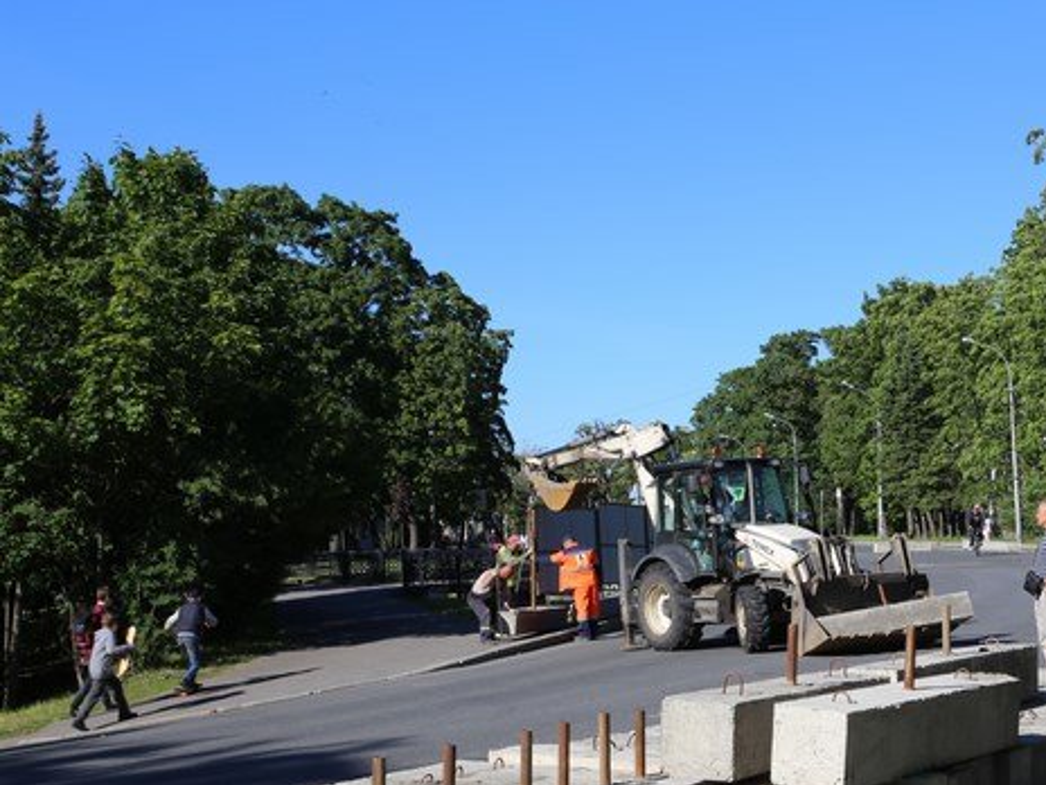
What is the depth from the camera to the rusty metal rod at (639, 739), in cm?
893.0
